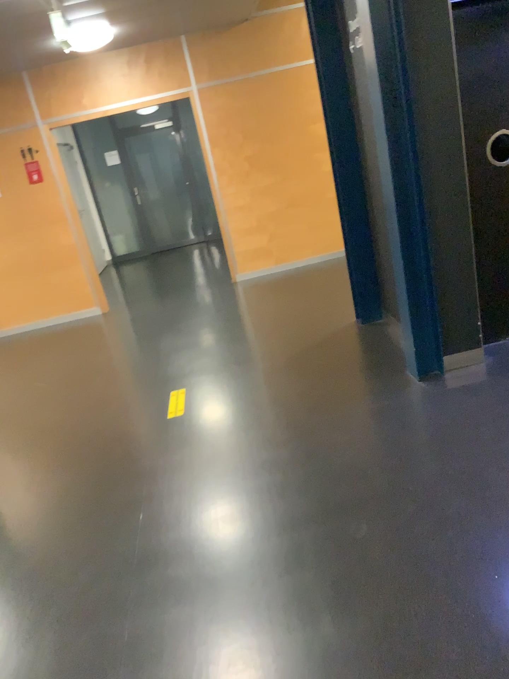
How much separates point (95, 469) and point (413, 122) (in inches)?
94.0

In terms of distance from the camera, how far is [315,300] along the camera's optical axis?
4969mm

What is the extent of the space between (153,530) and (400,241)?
6.10 ft

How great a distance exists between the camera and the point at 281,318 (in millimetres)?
4633

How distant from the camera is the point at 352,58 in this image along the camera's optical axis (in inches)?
138

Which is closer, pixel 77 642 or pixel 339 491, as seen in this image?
pixel 77 642

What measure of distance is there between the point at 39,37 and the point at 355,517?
171 inches

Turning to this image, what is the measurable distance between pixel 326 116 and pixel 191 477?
2541mm

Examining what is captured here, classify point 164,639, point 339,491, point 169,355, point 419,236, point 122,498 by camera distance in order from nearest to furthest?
point 164,639 < point 339,491 < point 122,498 < point 419,236 < point 169,355

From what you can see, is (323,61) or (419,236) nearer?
(419,236)

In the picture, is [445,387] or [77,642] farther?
[445,387]

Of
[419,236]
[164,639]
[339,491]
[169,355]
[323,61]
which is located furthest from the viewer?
[169,355]

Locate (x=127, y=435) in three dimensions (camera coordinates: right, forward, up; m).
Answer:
(-0.73, 3.28, -0.60)

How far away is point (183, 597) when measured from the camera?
198cm

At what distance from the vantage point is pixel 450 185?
9.43 feet

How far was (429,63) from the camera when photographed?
8.89 ft

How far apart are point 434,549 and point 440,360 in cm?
143

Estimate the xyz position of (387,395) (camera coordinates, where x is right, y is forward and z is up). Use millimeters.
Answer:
(723, 3059, -341)

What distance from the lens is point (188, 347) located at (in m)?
4.50

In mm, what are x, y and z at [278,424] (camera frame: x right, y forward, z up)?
(134, 3020, -492)

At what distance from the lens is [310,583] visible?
1.91 m

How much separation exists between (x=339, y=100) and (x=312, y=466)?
2.45m

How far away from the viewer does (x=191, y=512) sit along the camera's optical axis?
7.99 feet
